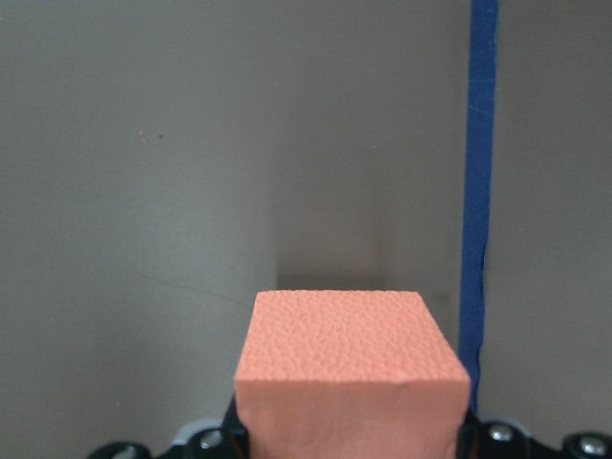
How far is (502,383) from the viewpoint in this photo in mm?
181

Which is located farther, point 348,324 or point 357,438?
point 348,324

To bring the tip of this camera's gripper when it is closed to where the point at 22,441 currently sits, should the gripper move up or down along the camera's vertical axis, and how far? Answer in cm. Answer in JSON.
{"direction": "down", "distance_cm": 3.7}

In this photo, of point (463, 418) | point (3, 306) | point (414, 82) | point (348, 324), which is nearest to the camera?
point (463, 418)

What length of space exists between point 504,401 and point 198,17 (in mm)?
194

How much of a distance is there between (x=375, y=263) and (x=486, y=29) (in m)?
0.095

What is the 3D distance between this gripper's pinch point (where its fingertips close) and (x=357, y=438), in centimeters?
4.9

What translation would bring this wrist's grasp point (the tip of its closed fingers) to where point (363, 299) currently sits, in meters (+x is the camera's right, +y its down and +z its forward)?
(0.007, -0.035, -0.011)

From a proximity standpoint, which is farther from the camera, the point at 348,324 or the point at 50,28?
the point at 50,28

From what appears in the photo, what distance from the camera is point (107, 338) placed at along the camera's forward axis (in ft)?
0.615

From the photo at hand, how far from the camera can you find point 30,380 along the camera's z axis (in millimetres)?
193

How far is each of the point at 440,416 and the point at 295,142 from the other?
10.7 centimetres

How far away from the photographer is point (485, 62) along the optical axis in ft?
0.532

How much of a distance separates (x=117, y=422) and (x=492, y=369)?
16.2 cm

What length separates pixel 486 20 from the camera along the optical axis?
160 mm

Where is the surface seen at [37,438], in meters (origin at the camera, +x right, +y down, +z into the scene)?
(-0.120, 0.093, 0.197)

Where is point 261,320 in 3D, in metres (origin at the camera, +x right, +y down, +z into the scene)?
(-0.014, 0.027, 0.136)

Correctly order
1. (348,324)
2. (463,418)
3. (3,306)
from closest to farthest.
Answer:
(463,418)
(348,324)
(3,306)

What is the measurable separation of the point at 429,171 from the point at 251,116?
2.81 inches

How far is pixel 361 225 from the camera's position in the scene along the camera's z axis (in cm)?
17.4

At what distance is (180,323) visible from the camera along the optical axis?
185 mm

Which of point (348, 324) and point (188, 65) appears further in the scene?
point (188, 65)

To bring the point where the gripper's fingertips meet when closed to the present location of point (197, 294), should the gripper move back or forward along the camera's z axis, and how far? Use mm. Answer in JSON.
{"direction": "forward", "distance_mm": 22}

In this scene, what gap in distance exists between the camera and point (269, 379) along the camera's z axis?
10.9 centimetres

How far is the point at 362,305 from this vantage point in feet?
0.480

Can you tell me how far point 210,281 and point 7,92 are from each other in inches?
4.30

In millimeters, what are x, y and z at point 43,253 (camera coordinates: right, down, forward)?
(-109, 9, 183)
